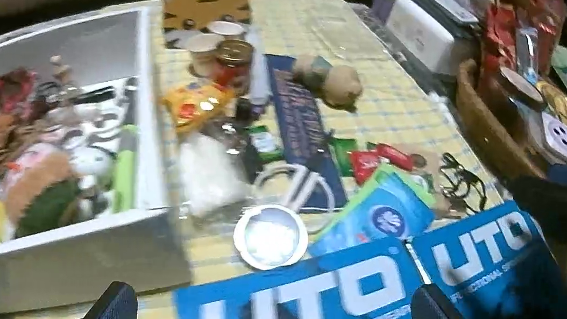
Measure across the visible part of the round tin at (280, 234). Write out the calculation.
Actual size ≈ 6.3 cm
Opposite edges: (234, 243), (307, 229)
Size in pixels = sqrt((307 - 234)^2 + (243 - 229)^2) = 74 px
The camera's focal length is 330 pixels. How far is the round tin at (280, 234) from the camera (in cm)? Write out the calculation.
Depth = focal length * actual size / size in pixels = 330 * 6.3 / 74 = 28.1 cm
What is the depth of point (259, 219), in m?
0.28
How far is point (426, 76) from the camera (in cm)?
50.8
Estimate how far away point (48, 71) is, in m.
0.35
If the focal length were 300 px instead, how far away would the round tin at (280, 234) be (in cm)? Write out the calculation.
Depth = focal length * actual size / size in pixels = 300 * 6.3 / 74 = 25.5 cm
